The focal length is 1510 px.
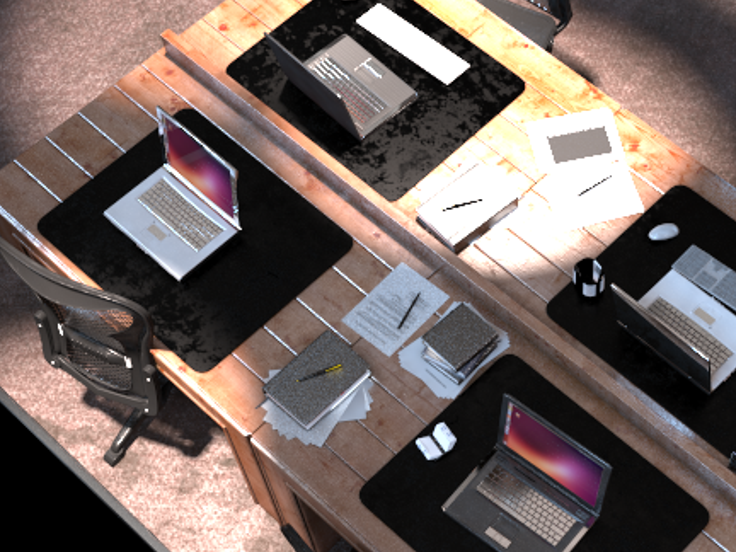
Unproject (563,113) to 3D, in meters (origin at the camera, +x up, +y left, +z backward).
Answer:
(0.56, -0.67, -5.24)

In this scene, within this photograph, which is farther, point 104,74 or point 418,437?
point 104,74

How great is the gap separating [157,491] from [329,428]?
103 centimetres

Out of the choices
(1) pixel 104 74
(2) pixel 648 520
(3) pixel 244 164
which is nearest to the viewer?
(2) pixel 648 520

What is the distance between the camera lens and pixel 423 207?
5.02 metres

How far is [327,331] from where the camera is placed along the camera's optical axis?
4800 millimetres

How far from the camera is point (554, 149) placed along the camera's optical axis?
5.14 m

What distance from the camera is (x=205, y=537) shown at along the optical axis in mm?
5322

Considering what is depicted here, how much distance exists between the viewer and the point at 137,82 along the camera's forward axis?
549 cm

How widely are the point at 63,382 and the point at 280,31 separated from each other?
1.51 metres

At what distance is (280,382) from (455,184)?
910 mm

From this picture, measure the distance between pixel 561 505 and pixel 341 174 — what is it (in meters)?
1.37

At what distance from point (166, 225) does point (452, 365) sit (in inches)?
43.5

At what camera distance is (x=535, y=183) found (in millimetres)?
5100

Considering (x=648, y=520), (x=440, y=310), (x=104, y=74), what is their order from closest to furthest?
(x=648, y=520) < (x=440, y=310) < (x=104, y=74)

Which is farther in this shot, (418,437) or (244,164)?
(244,164)

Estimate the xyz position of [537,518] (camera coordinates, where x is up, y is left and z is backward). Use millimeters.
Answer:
(-716, -498, -4407)

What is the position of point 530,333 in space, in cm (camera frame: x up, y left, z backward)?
(-18, -51, -471)

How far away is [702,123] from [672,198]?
1.18 metres

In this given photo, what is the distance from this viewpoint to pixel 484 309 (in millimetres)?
4847

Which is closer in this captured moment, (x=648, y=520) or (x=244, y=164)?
(x=648, y=520)

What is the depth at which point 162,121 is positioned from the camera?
5.04 metres

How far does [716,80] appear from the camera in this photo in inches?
243
